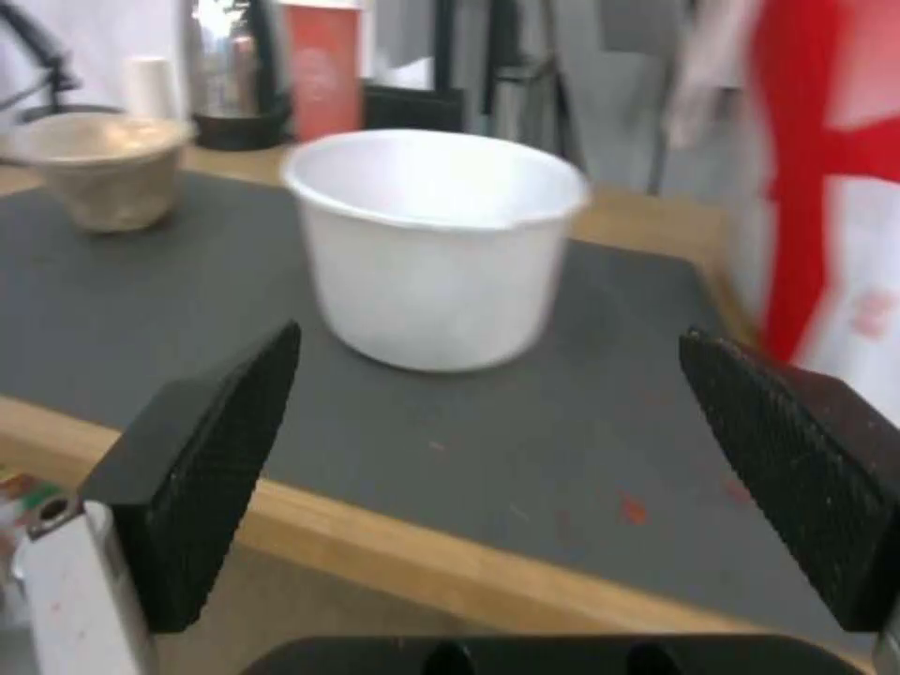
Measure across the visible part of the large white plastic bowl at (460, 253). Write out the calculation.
True size ≈ 18.2 cm
Opposite edges: (305, 239), (560, 263)
Size in the image = √((560 - 305)² + (263 - 239)²) = 256 px
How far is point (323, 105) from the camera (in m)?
0.477
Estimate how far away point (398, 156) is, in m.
0.457
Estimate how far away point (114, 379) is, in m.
0.294
